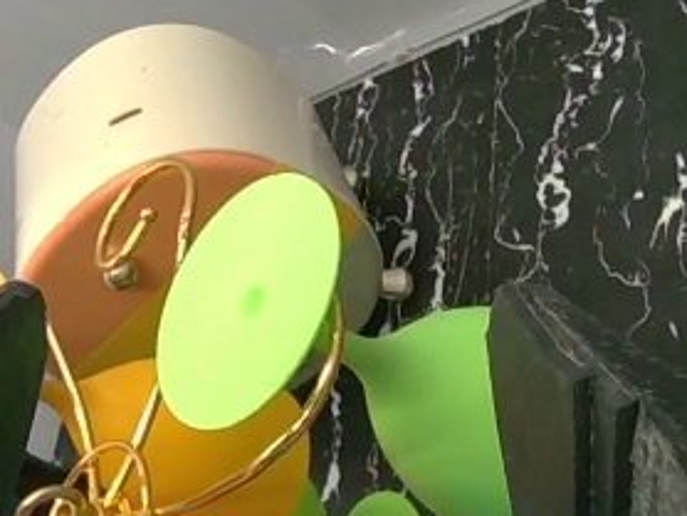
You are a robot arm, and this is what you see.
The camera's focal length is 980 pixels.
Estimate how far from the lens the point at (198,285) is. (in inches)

11.4 inches, roughly.

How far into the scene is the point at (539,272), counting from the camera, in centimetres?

About 64.4 centimetres from the camera.

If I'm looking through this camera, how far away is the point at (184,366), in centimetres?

It's about 27.4 centimetres away.

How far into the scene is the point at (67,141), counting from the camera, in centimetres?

Around 62.2 centimetres.

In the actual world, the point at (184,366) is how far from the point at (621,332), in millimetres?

Straight line: 374 millimetres.

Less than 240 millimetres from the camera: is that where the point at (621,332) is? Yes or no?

no

